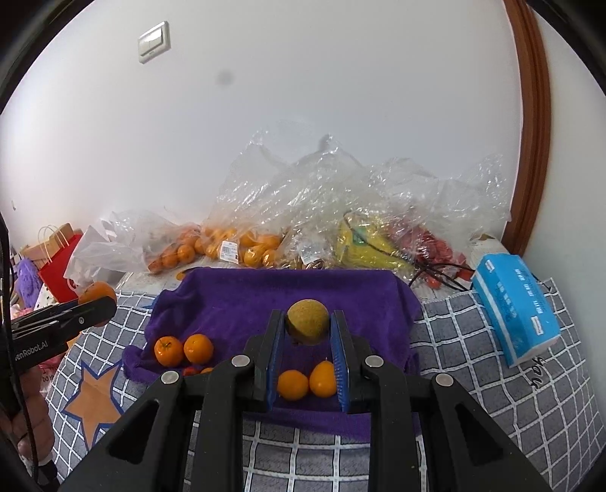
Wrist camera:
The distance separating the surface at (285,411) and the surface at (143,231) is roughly 36.8 cm.
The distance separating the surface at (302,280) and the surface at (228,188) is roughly 21.2 cm.
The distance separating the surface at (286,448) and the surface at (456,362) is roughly 21.7 cm.
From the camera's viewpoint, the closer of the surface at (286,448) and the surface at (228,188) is the surface at (286,448).
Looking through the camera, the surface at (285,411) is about 18.4 cm away.
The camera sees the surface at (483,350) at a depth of 21.3 cm.
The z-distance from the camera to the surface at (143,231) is 34.0 cm.
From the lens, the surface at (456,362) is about 22.1 cm away.
